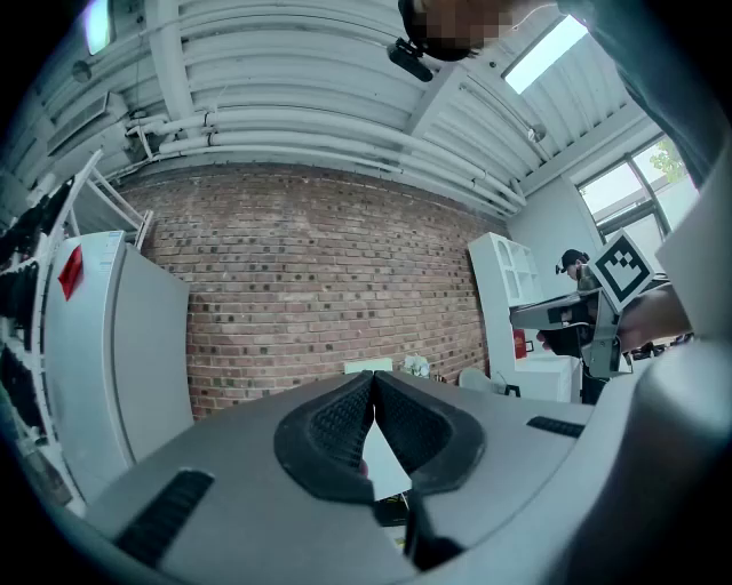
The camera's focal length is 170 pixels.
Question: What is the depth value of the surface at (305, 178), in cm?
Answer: I'd say 116.2 cm.

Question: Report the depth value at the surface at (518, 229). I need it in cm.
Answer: It's 198.7 cm away.

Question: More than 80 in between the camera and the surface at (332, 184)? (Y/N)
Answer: N

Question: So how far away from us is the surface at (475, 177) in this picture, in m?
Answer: It's 1.478 m away.

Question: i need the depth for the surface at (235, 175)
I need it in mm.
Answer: Close to 972 mm.

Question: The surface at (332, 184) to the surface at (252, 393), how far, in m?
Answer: Straight line: 1.514 m.

